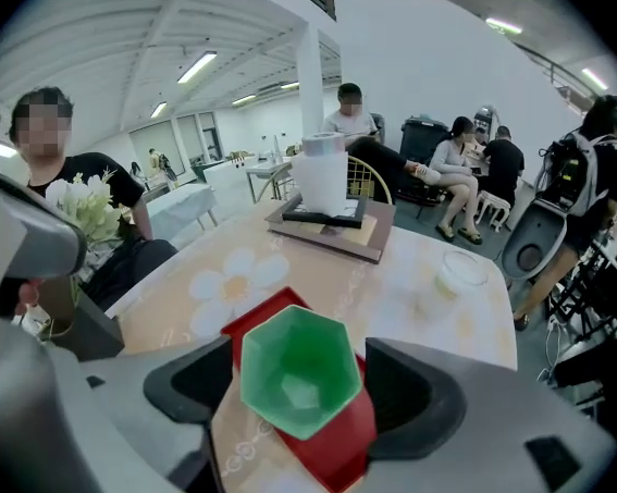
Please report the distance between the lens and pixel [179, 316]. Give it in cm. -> I'd estimate 20 cm.
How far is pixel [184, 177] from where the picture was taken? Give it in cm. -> About 404 cm.
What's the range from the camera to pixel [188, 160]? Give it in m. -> Pixel [188, 160] sits about 4.08 m away.
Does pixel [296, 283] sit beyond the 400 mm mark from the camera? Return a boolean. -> false
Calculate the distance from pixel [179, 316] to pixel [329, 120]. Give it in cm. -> It comes to 172 cm.
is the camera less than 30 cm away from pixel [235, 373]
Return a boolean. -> true
